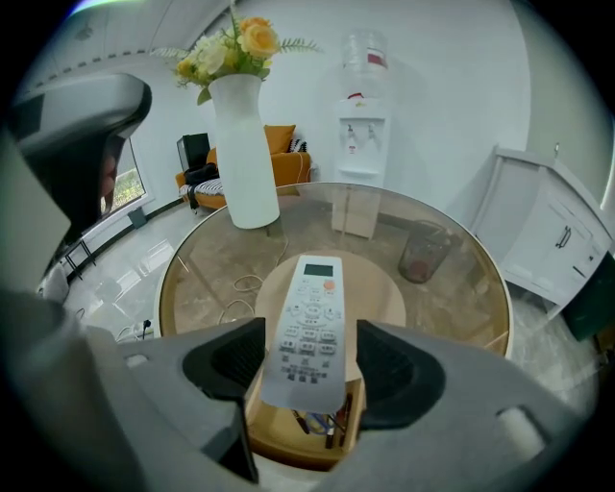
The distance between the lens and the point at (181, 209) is 194 cm.
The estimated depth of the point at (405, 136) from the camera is 73 cm.
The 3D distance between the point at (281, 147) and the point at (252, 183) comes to 116 cm.
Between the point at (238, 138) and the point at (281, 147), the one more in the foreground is the point at (238, 138).
